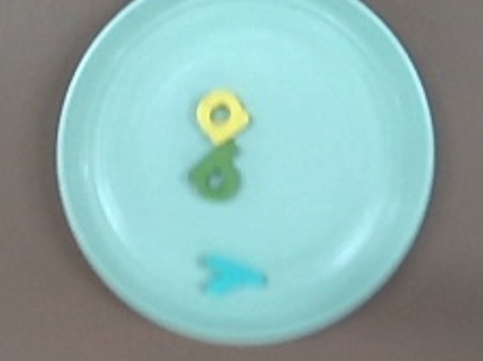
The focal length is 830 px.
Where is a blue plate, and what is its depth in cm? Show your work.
Location: (261, 263)
Opposite edges: (58, 153), (432, 153)
Size in the image = 432 - 58 = 374 px
Actual size ~ 19.8 cm
Depth = focal length * actual size / size in the image = 830 * 19.8 / 374 = 43.9 cm
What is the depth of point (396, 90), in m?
0.432
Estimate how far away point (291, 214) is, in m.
0.461
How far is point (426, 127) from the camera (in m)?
0.432
